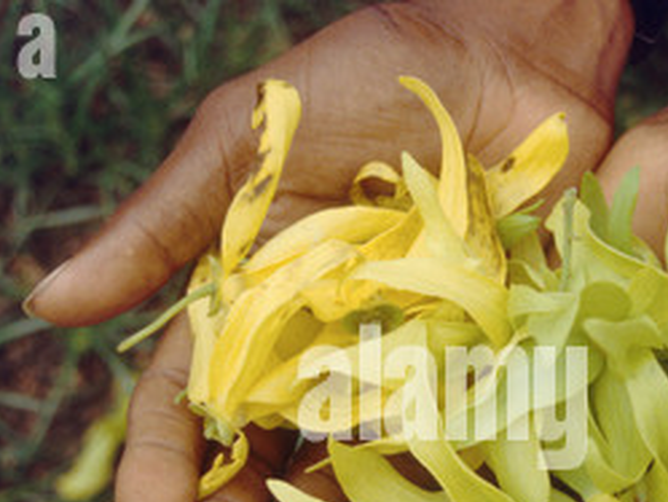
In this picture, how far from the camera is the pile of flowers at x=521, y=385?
467 mm

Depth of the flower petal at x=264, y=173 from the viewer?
493 mm

